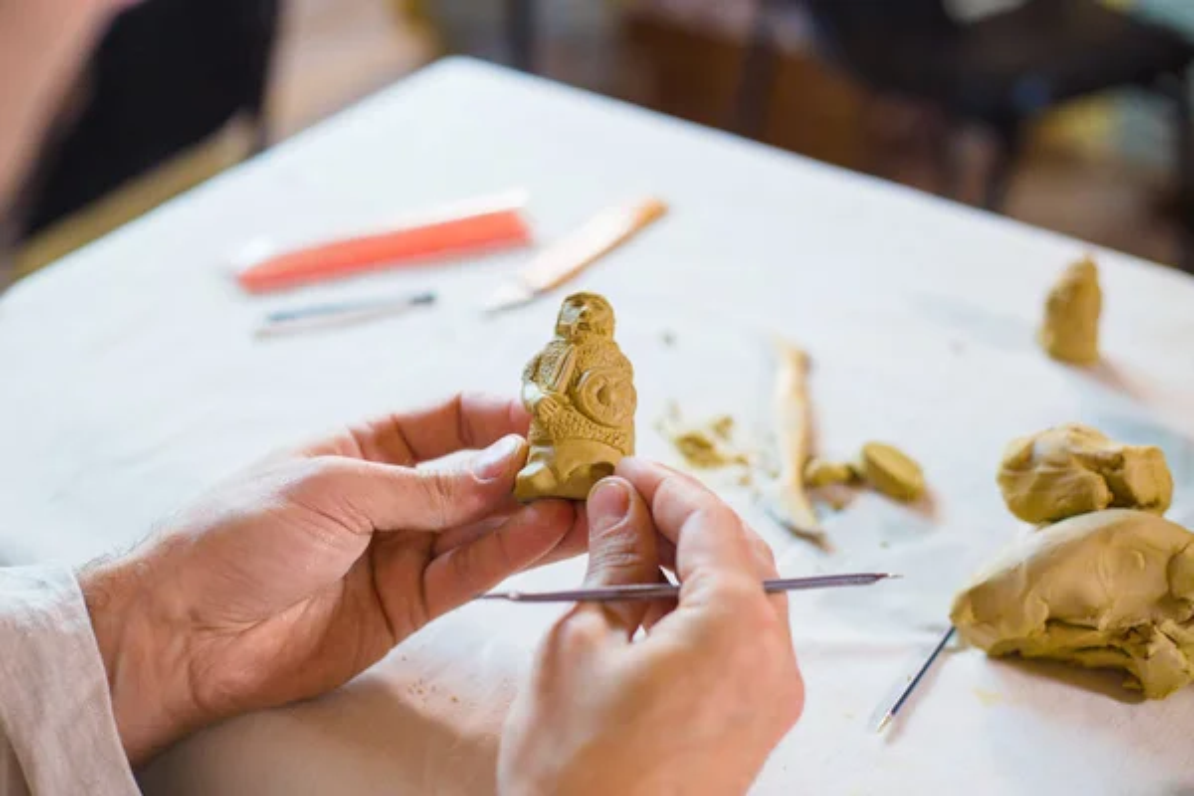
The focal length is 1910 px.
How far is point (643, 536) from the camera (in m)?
0.696
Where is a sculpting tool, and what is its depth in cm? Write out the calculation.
Location: (673, 590)
Opposite edges: (478, 597), (888, 578)
Size in the image = sqrt((888 - 478)^2 + (597 - 578)^2) = 410 px
Real size ≈ 14.5 cm
Depth = focal length * real size / size in the image = 1910 * 14.5 / 410 = 67.5 cm
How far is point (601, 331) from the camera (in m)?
0.765
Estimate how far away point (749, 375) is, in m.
0.929
